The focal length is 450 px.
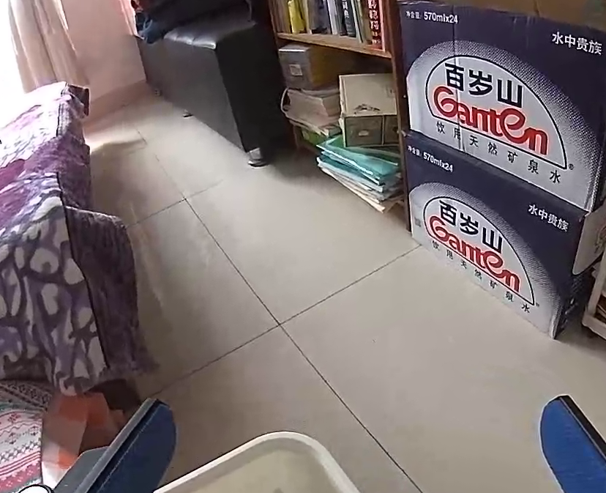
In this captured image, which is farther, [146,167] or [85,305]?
[146,167]

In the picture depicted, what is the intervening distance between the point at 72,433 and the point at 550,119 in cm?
72.8

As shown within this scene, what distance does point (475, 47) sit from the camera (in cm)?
53.6

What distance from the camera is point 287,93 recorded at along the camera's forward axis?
44.82 inches

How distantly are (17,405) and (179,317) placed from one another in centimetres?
43.2

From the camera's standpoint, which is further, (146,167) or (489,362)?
(146,167)

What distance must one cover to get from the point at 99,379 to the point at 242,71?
2.731 ft

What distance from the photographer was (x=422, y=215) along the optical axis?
0.82m

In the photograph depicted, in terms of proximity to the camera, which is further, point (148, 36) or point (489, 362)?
point (148, 36)

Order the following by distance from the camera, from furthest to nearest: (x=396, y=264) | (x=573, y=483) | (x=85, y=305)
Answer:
1. (x=396, y=264)
2. (x=85, y=305)
3. (x=573, y=483)

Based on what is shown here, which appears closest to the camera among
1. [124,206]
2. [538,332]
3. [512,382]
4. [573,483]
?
[573,483]

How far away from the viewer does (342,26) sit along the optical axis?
35.16 inches

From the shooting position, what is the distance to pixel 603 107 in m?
0.41

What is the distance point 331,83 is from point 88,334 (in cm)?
79.2

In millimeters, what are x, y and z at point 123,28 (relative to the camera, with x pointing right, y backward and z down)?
(-1000, -2113, -1177)

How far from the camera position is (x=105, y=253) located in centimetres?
57.3

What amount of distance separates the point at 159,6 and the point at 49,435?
158.0 centimetres

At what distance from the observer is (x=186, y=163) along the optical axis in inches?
55.77

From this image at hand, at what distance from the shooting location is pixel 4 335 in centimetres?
47.8

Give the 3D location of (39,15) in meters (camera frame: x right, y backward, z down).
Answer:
(-1.376, -1.793, -1.179)

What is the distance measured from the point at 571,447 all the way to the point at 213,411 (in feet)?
2.14

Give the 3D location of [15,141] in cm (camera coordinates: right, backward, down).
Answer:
(-68.2, -88.7, -25.5)

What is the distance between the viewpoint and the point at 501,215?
625 mm
